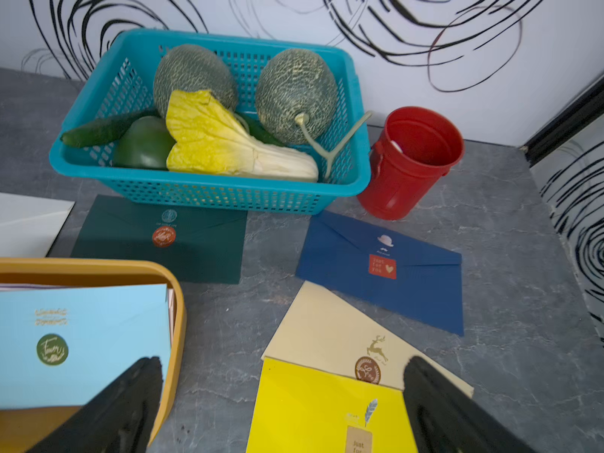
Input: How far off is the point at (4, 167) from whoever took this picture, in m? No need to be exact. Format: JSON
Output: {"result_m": 0.35}
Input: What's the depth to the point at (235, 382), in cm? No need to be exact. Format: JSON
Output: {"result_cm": 27}
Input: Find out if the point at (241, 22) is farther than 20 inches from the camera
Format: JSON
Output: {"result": false}
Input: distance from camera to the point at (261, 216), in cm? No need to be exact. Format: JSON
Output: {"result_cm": 37}
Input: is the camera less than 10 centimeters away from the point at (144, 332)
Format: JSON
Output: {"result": false}
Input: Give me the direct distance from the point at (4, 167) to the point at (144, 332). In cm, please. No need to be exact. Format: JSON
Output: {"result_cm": 36}
